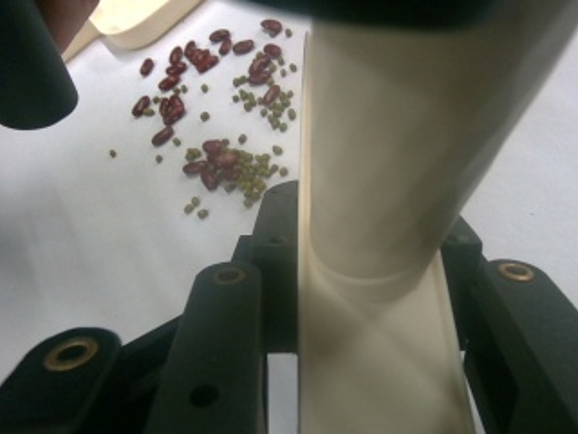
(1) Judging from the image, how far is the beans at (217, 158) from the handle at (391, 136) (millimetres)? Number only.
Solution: 192
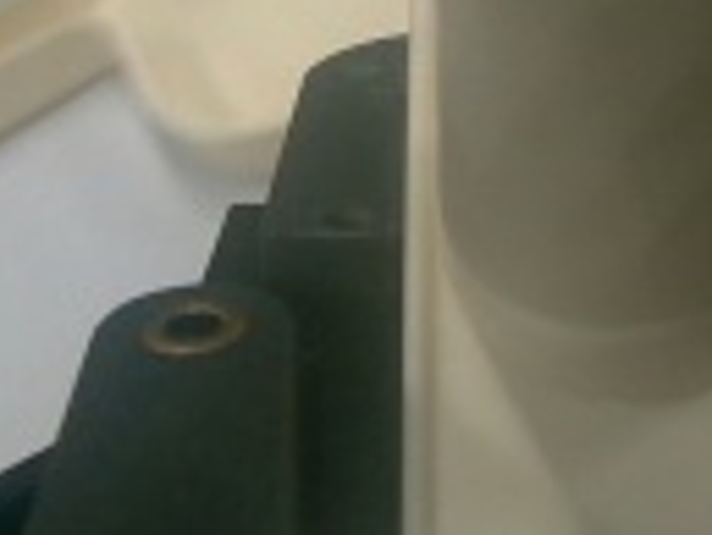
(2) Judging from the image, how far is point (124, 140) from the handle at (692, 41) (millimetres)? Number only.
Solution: 253
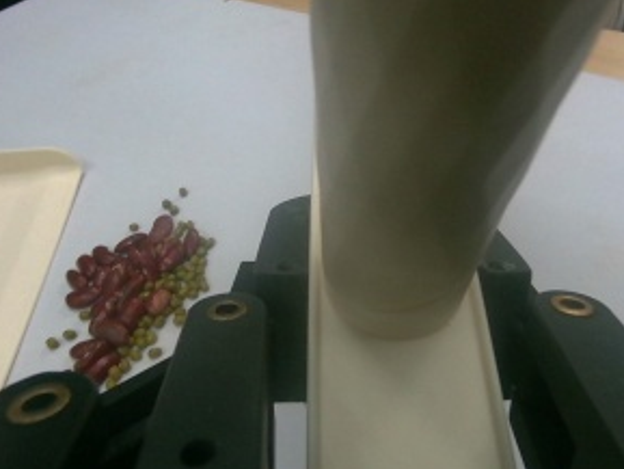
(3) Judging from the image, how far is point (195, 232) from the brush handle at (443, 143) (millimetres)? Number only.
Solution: 191
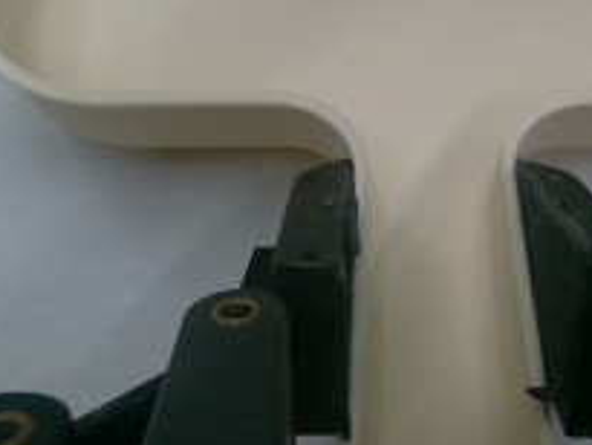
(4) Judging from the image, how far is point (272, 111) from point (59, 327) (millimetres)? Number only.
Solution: 59
